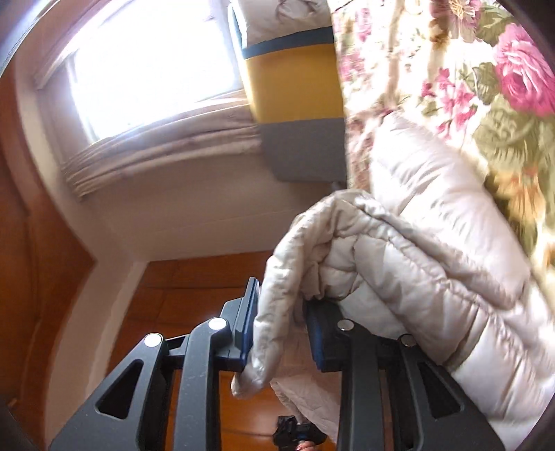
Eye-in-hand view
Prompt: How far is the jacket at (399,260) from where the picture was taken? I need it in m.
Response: Maybe 0.074 m.

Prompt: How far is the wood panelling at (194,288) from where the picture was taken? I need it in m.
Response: Maybe 1.915 m.

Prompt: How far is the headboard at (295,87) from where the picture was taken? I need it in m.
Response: Maybe 0.858 m.

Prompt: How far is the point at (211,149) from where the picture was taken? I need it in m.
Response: Maybe 1.304 m.

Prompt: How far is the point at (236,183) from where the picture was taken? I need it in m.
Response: Maybe 1.596 m.

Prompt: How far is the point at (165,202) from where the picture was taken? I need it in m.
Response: Maybe 1.713 m.

